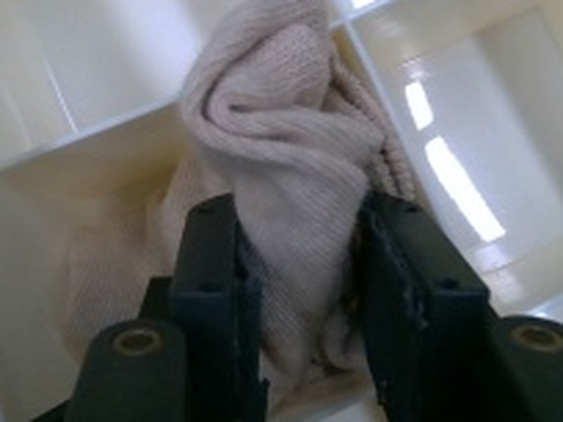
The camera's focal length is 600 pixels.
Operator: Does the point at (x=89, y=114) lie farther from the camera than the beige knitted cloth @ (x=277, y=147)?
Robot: Yes
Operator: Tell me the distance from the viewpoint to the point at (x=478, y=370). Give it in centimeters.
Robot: Approx. 7.0 centimeters
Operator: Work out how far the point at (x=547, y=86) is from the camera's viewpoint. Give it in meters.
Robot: Approx. 0.153 meters
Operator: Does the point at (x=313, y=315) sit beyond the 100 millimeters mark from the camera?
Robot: No
